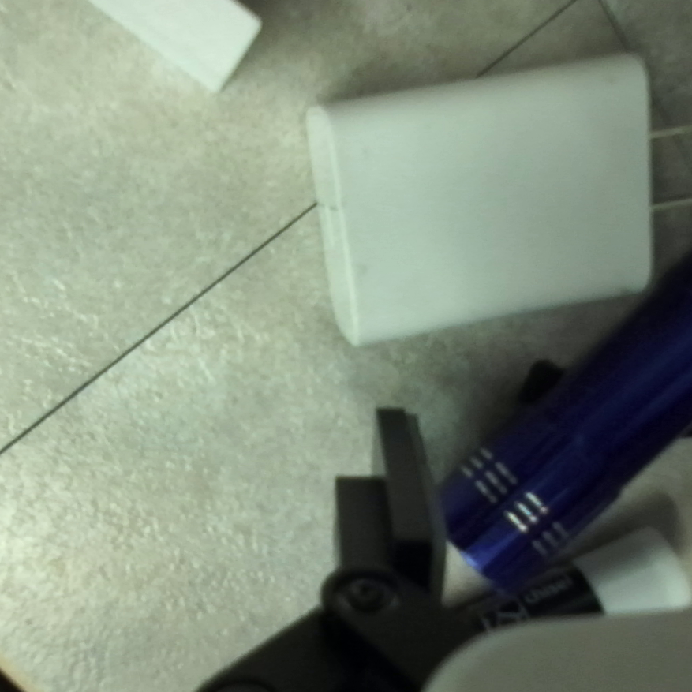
the white block at (483, 174) z-depth: 0.135 metres.
the white block at (483, 174) width across: 0.038 metres.
the white block at (483, 174) longest visible dimension: 0.054 metres.
